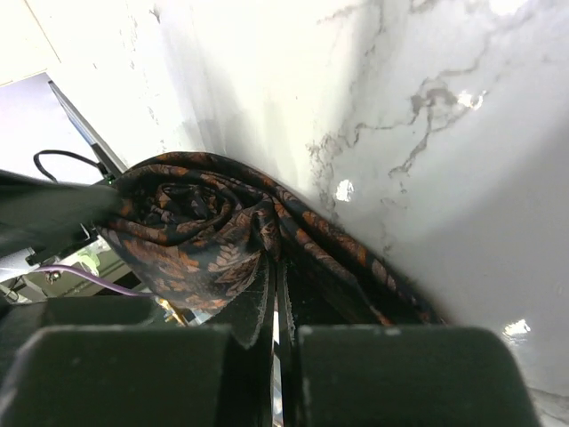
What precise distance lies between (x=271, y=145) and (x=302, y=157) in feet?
0.050

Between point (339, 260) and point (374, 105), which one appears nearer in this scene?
point (374, 105)

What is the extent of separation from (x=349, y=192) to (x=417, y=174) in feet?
0.079

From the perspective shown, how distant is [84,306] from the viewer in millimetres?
180

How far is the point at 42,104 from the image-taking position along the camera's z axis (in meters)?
0.660

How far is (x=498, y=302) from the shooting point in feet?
0.239

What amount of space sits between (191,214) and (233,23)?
2.94 inches

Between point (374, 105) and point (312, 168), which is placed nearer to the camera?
point (374, 105)

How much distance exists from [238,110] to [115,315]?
0.416ft

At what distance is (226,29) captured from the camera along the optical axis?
0.319 feet

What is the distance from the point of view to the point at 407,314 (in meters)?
0.092

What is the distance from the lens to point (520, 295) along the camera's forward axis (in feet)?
0.221

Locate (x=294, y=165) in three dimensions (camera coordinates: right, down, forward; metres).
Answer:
(0.004, -0.015, 0.108)

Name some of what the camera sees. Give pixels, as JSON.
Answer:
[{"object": "tie", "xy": [204, 231]}]

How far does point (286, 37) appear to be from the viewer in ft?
0.262

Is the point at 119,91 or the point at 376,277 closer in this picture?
the point at 376,277

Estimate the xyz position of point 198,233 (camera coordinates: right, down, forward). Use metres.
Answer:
(-0.031, 0.007, 0.129)

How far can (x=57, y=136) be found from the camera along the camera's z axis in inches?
27.90
